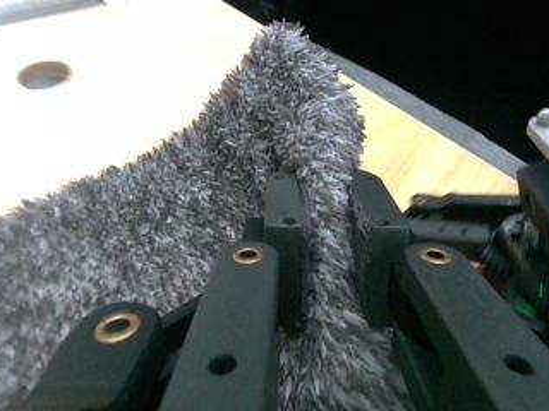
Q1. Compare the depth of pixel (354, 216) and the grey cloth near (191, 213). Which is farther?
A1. the grey cloth near (191, 213)

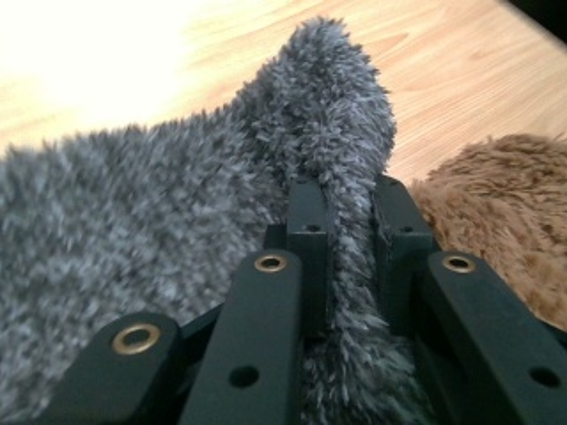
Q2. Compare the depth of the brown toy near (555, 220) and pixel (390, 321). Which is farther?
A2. the brown toy near (555, 220)

